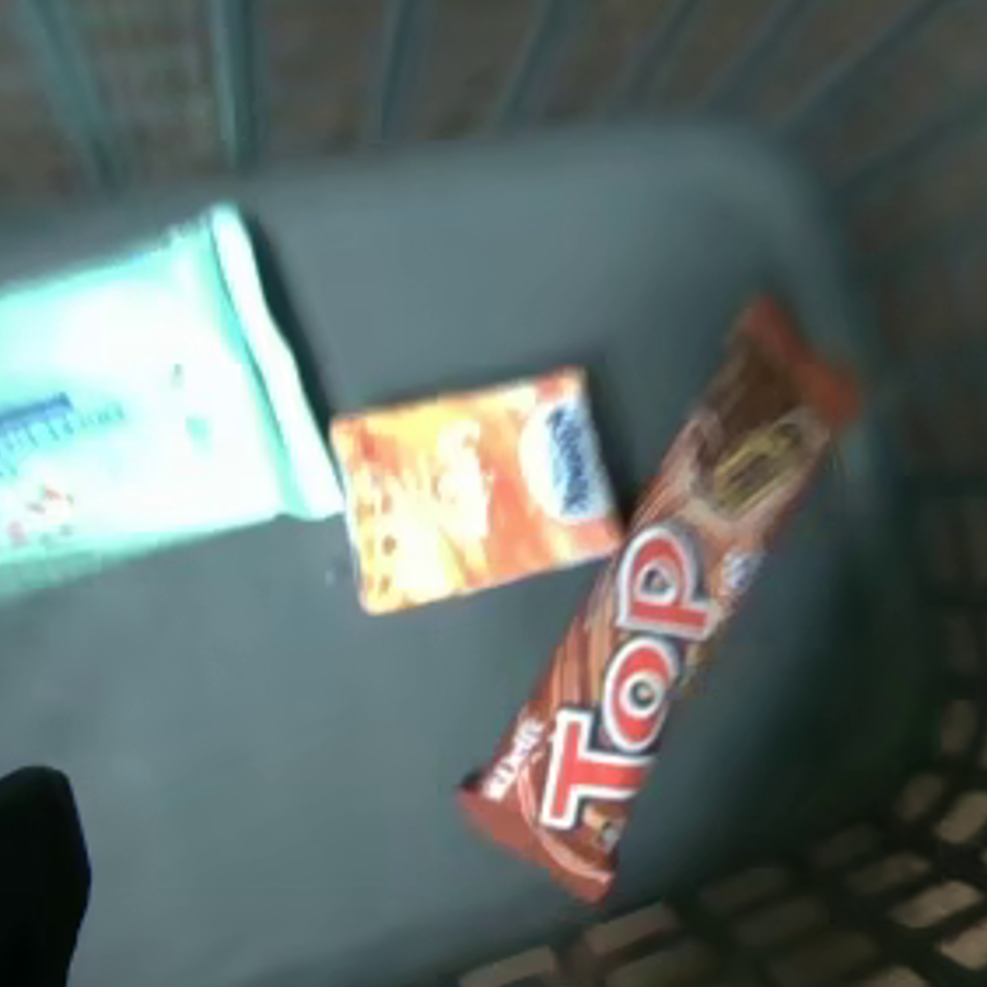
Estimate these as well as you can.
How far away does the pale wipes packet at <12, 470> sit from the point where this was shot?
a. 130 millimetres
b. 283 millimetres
b

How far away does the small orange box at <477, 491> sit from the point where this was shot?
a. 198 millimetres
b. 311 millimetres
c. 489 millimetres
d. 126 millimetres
b

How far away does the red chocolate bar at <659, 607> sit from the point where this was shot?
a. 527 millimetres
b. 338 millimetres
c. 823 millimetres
b

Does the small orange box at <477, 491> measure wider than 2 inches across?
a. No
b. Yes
b

